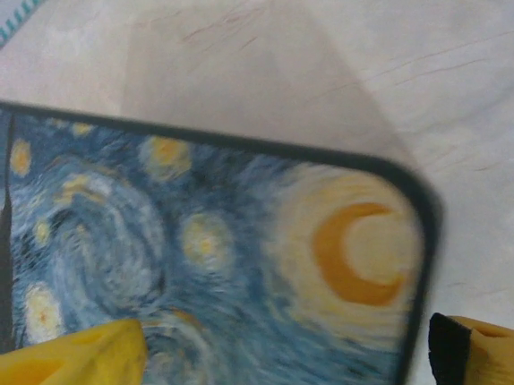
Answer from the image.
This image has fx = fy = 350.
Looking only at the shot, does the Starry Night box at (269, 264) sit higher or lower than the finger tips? Higher.
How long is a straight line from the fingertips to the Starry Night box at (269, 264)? Approximately 0.028 m.
